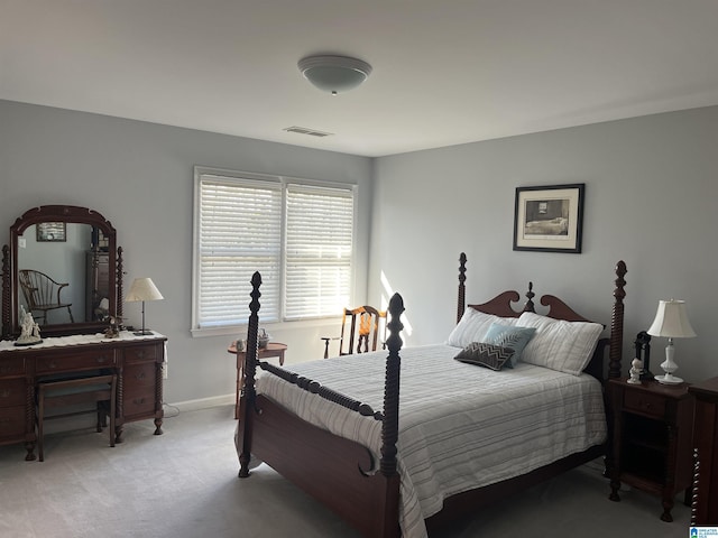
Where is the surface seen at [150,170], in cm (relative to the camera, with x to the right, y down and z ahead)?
(-175, -83, 463)

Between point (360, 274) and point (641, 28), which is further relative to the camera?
point (360, 274)

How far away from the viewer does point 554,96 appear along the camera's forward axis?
343cm

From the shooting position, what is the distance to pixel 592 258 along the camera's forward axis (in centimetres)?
410

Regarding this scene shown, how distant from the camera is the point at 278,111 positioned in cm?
401

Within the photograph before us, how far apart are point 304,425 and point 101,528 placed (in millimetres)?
1189

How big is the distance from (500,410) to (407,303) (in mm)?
2561

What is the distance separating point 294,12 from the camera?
7.43 feet

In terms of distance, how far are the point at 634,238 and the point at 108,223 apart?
3974 mm

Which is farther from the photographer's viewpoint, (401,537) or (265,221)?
(265,221)

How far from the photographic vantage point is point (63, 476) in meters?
3.53

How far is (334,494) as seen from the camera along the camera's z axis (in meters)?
2.86

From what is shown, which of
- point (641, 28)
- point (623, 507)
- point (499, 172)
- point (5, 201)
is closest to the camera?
point (641, 28)

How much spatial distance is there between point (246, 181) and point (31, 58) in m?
2.28

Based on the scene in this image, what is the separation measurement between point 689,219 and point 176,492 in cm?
369

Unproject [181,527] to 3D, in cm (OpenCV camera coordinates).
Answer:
(-96, 140, 297)

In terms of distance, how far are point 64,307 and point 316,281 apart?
2.35 m

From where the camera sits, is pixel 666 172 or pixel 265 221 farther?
pixel 265 221

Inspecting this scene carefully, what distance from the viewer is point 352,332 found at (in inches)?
210

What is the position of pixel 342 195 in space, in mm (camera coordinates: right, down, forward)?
(-172, -778, 5824)

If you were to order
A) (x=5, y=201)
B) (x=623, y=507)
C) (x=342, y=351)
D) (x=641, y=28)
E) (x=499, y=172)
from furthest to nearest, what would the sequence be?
(x=342, y=351)
(x=499, y=172)
(x=5, y=201)
(x=623, y=507)
(x=641, y=28)

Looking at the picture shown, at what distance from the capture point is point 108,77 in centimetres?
328

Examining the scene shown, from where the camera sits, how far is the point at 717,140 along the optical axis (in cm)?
346
